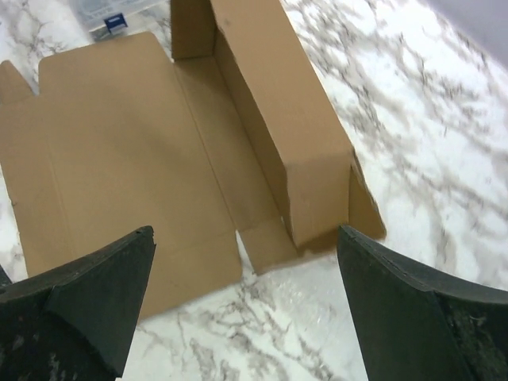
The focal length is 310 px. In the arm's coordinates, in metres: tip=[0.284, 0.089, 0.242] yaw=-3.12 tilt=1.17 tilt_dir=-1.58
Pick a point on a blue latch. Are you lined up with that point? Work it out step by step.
Blue latch: pixel (115, 23)
Where the gripper would land if it went straight down: (243, 266)
Offset right in the image ≈ -0.170 m
Offset up in the image ≈ 0.316 m
Image right, in the arm's axes = (cos(yaw), sin(yaw)) = (cos(-3.12), sin(-3.12)) = (-1.000, -0.022)
Image up, in the arm's axes = (-sin(yaw), cos(yaw)) = (0.022, -1.000)
Move = offset right * image right + offset up * image up = -0.170 * (-1.000, -0.022) + 0.316 * (0.022, -1.000) = (0.177, -0.312) m
New position = tip + move = (0.284, 0.089) + (0.177, -0.312) = (0.461, -0.223) m
Length of the move = sqrt(0.177^2 + (-0.312)^2) = 0.359 m
Lined up (within 0.02 m)? 0.359 >= 0.02, so no
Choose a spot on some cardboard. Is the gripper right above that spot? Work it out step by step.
Cardboard: pixel (210, 144)
Where the gripper would land if it went straight down: (243, 266)
Offset right in the image ≈ -0.042 m
Offset up in the image ≈ 0.155 m
Image right, in the arm's axes = (cos(yaw), sin(yaw)) = (cos(-3.12), sin(-3.12)) = (-1.000, -0.022)
Image up, in the arm's axes = (-sin(yaw), cos(yaw)) = (0.022, -1.000)
Move = offset right * image right + offset up * image up = -0.042 * (-1.000, -0.022) + 0.155 * (0.022, -1.000) = (0.045, -0.154) m
New position = tip + move = (0.284, 0.089) + (0.045, -0.154) = (0.329, -0.065) m
Length of the move = sqrt(0.045^2 + (-0.154)^2) = 0.160 m
Lined up (within 0.02 m)? 0.160 >= 0.02, so no
